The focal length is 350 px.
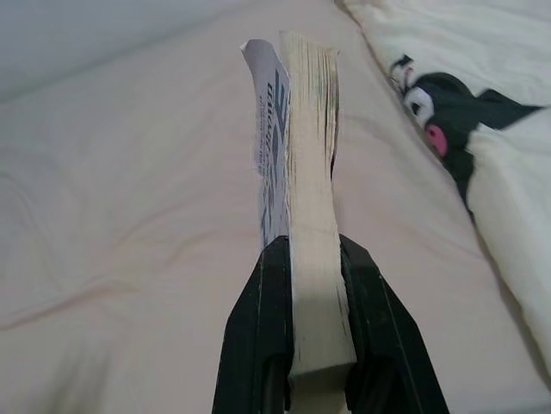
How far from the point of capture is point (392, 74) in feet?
1.681

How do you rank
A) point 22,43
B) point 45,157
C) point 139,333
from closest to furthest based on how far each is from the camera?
point 139,333
point 45,157
point 22,43

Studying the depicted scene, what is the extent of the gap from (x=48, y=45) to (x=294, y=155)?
3.359ft

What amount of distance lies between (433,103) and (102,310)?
20.41 inches

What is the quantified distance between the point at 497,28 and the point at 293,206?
53.2cm

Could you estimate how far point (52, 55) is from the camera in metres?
0.883

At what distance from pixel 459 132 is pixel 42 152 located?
0.820 metres

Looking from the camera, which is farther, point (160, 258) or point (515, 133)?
point (160, 258)

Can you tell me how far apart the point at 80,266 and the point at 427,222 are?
498 mm

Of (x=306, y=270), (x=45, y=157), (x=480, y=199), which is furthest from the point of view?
(x=45, y=157)

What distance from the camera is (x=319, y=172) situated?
104mm

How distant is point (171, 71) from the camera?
79.5 centimetres

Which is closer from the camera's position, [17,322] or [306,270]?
[306,270]

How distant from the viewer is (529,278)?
0.312 meters

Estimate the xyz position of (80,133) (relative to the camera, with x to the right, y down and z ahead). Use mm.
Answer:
(-435, -155, 770)

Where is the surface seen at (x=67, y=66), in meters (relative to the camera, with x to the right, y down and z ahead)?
(-0.547, -0.357, 0.908)

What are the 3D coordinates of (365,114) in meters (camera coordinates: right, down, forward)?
(0.133, -0.132, 0.518)

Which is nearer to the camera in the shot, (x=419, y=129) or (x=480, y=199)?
(x=480, y=199)

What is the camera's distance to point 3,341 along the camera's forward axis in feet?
1.622

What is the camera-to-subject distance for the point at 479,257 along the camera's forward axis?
36.2cm

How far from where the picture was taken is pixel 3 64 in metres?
0.884

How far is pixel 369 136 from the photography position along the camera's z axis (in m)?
0.493

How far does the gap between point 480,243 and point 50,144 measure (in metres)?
0.851
